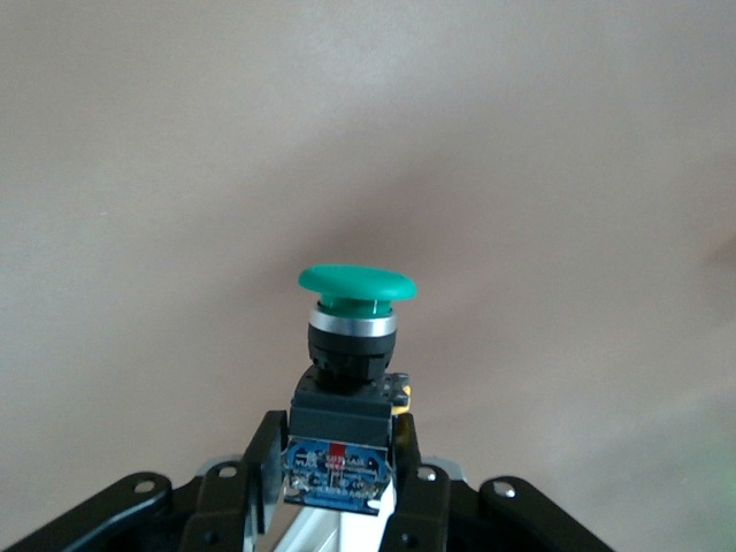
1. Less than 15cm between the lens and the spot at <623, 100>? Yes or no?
no
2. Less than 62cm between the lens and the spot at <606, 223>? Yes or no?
yes
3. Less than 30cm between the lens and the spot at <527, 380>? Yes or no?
no
